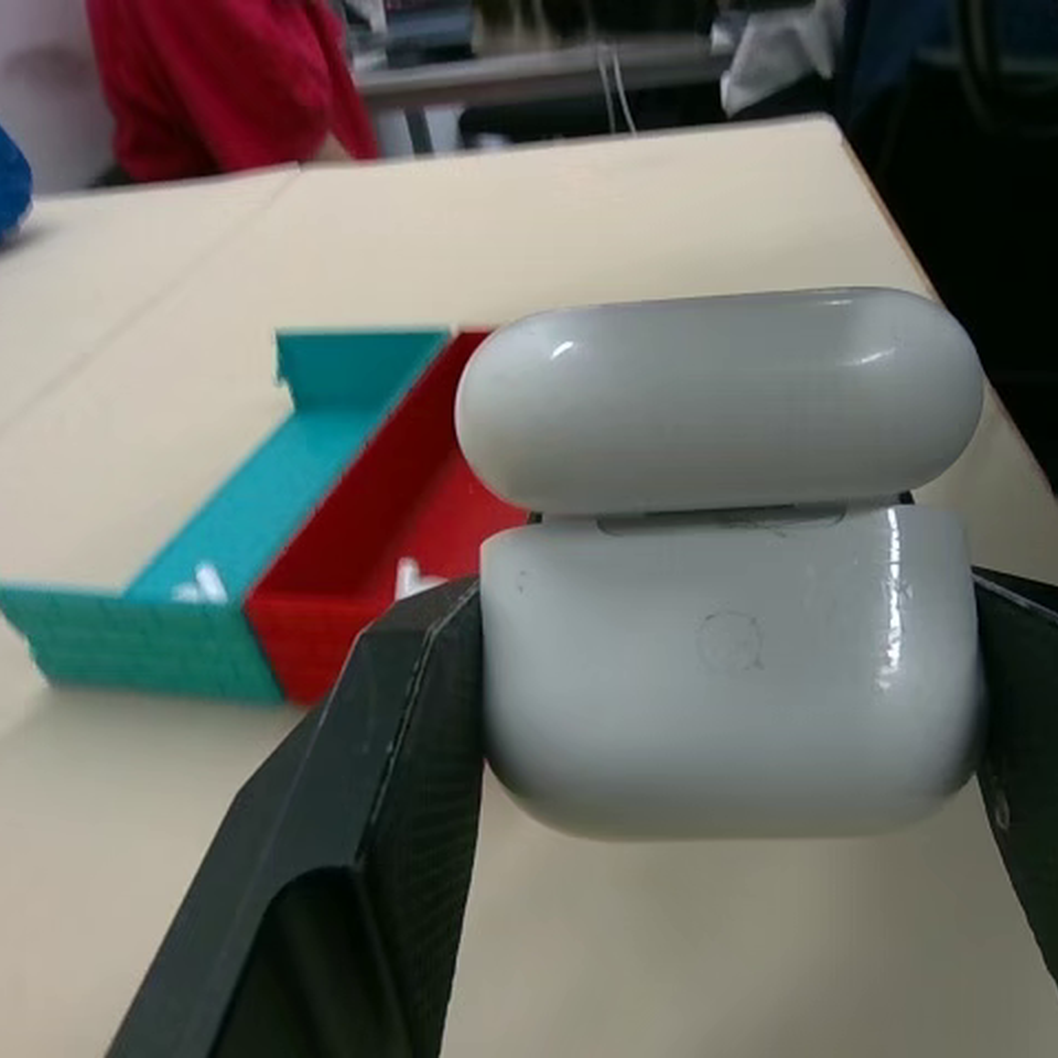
The small glossy white case at (x=728, y=638) width? (Unit: cm) Approximately 5.0 centimeters.
